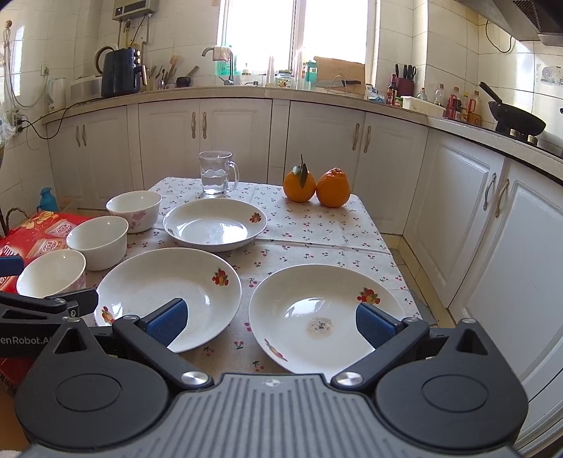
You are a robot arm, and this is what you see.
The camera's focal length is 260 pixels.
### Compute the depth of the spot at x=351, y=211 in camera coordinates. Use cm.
About 60.7 cm

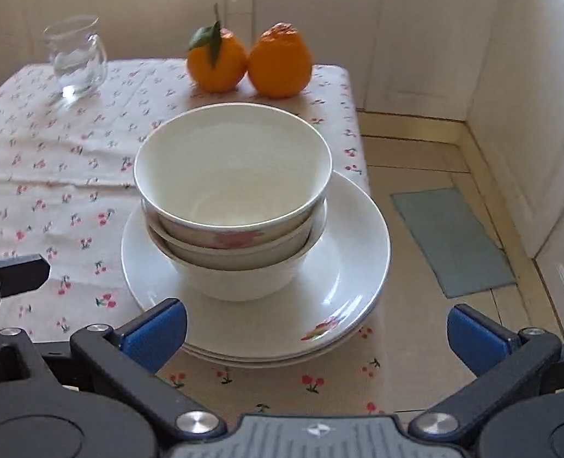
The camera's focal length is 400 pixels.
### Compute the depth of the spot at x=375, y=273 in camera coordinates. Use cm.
About 25.0 cm

